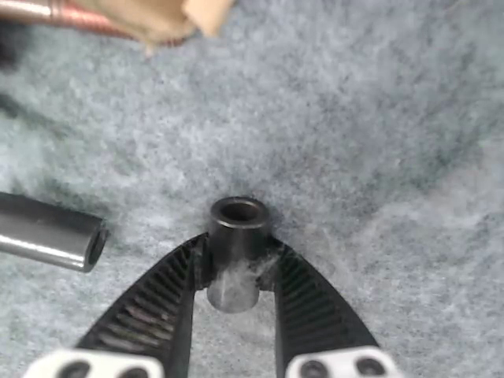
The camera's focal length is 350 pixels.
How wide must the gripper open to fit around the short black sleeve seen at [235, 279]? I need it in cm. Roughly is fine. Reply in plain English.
Measured across, the short black sleeve seen at [235, 279] comes to 2 centimeters.
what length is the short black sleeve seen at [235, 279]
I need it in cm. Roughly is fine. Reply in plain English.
Taking its longest dimension, the short black sleeve seen at [235, 279] measures about 4 centimeters.
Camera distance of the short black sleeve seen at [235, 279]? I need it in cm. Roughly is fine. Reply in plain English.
The camera is separated from the short black sleeve seen at [235, 279] by 11 centimeters.
